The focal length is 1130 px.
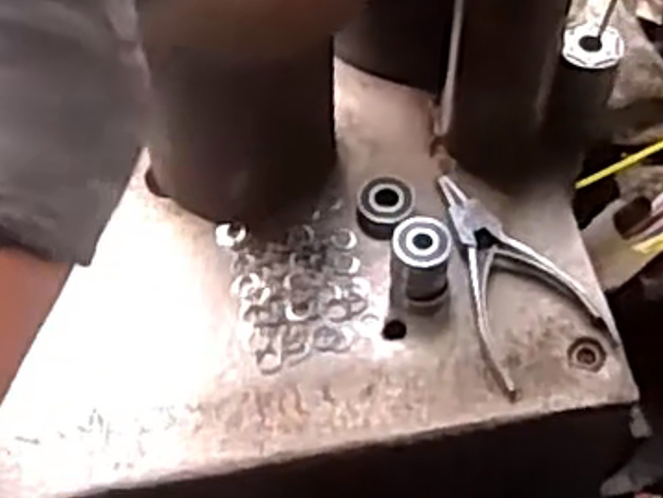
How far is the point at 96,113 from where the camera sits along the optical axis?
14.23 inches

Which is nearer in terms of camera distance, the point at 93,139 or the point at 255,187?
the point at 93,139

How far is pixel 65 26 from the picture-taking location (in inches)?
13.84

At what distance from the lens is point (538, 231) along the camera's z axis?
2.201 feet

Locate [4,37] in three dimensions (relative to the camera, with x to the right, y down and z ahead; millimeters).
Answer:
(-103, -66, 351)

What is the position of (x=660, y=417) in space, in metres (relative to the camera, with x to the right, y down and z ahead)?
(0.217, 0.110, 0.761)

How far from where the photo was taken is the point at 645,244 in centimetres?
74.4

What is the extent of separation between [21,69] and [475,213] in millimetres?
347

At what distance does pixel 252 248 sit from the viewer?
0.651m

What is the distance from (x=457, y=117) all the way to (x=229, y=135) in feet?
0.468

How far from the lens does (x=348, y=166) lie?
0.684 meters

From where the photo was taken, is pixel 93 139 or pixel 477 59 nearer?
pixel 93 139

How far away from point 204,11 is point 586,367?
28.1 cm

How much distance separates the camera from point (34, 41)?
0.351 metres

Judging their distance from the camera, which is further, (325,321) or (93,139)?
(325,321)

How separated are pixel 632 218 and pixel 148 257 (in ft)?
1.092

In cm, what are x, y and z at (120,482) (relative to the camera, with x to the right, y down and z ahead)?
(-10.5, 11.5, 58.1)

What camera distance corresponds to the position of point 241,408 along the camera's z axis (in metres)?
0.601

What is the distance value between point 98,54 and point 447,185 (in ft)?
1.107

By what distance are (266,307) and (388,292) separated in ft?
0.225

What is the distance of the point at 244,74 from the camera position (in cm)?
56.3
